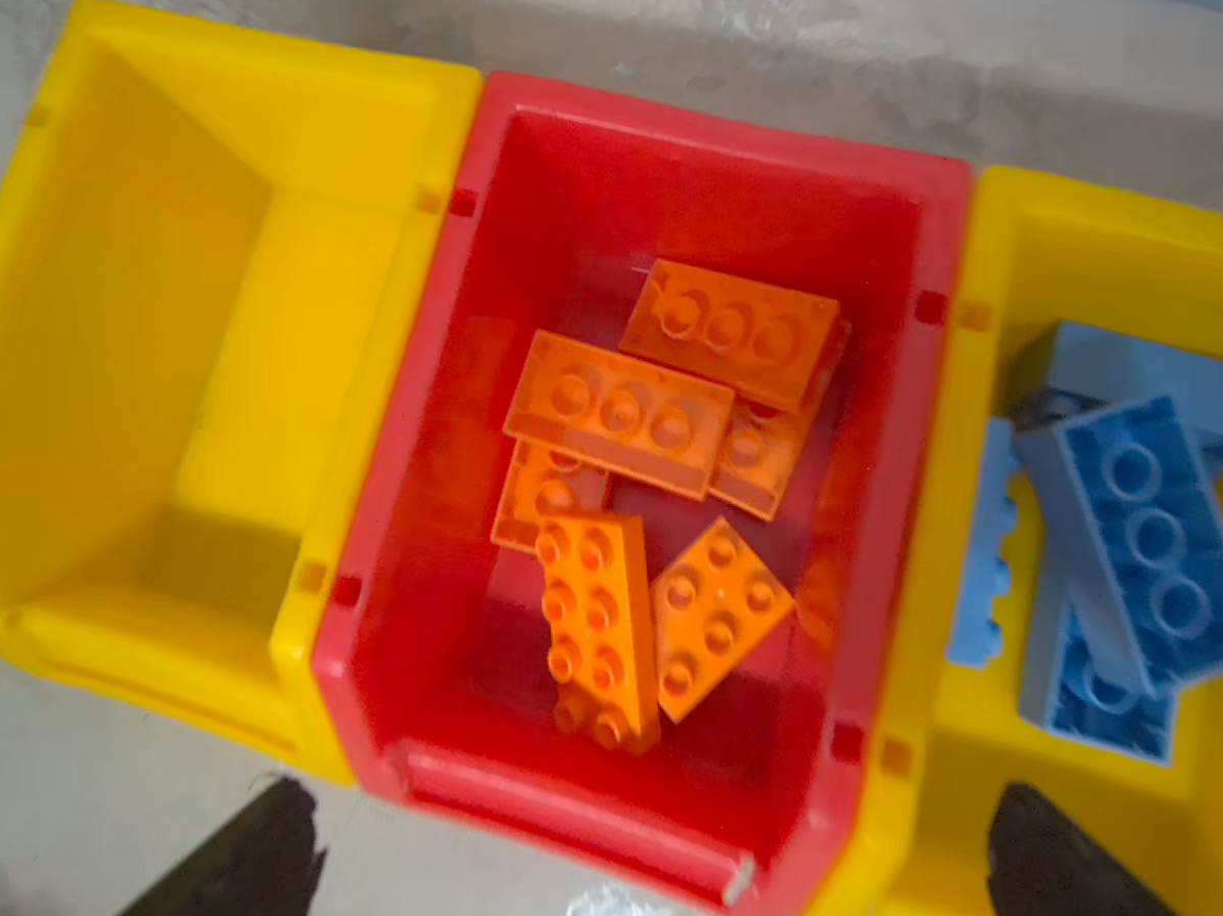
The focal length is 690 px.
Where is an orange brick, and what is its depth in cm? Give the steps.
Location: (714, 324)
Endpoints: (642, 293), (819, 360)
Size in pixels = √((819 − 642)² + (360 − 293)²) = 189 px
True size ≈ 6.1 cm
Depth = focal length × true size / size in pixels = 690 × 6.1 / 189 = 22.3 cm
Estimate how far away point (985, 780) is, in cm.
20.5
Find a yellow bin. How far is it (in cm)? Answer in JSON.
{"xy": [140, 435], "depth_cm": 22.8}
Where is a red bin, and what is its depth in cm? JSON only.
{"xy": [605, 183], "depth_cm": 19.2}
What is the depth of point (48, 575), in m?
0.208
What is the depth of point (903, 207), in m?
0.162
